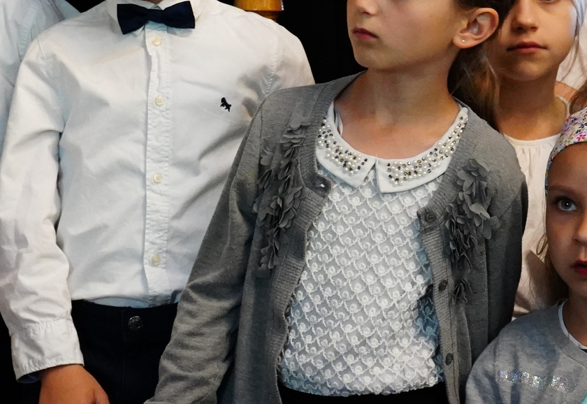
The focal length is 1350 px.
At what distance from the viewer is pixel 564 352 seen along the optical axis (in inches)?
81.6

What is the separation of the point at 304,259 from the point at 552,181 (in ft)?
1.36

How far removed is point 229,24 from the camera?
2.49 meters

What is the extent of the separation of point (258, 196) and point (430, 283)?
0.32 metres

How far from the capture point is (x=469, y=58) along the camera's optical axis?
2392 millimetres

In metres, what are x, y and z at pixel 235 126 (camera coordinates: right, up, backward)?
(-0.10, 0.13, -2.44)

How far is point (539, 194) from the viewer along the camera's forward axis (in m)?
2.50

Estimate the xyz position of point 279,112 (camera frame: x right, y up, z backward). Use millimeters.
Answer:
(-23, 150, -2275)

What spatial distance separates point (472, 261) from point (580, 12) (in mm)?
744

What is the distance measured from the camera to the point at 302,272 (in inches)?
85.9

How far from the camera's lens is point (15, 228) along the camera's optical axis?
2.40 meters

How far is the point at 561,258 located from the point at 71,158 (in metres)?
0.90

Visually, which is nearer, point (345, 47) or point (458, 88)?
point (458, 88)

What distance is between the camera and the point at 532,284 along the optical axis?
7.84ft

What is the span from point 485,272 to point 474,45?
0.40 metres

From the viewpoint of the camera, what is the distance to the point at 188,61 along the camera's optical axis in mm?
2435

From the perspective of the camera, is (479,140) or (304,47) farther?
(304,47)

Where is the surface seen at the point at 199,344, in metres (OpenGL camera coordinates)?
(-0.15, -0.23, -2.23)

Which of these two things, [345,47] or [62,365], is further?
[345,47]

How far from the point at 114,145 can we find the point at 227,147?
198 mm

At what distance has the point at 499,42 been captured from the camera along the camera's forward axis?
255 centimetres
